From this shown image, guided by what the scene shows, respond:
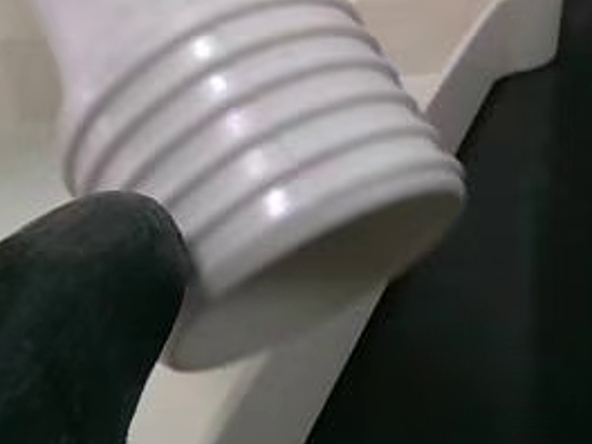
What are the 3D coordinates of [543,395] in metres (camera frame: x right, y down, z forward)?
(0.053, 0.037, 0.195)

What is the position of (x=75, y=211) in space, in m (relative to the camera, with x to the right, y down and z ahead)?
(-0.021, -0.001, 0.091)

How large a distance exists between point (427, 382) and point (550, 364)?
28 millimetres

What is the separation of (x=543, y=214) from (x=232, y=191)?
0.598 feet

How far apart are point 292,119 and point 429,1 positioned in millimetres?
276

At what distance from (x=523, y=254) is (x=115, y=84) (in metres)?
0.160

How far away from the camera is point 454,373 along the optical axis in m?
0.204

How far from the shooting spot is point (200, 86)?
0.107 m

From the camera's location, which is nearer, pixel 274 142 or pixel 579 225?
pixel 274 142

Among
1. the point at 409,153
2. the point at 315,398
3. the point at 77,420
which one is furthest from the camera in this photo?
the point at 315,398

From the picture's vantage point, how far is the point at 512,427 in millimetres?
188

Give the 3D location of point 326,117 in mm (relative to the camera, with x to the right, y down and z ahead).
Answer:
(4, -12, 104)

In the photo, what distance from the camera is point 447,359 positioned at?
208 mm

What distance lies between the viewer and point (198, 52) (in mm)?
107

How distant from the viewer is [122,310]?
8.2 cm

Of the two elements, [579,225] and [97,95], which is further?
[579,225]

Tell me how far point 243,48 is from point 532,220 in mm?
173

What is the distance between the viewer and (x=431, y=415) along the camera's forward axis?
0.629 feet

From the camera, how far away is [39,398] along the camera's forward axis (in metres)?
0.069

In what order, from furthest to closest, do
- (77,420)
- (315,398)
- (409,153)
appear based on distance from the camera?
(315,398)
(409,153)
(77,420)

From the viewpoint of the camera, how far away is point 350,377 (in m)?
0.204

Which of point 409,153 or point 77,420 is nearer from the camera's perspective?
point 77,420

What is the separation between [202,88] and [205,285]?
23 mm
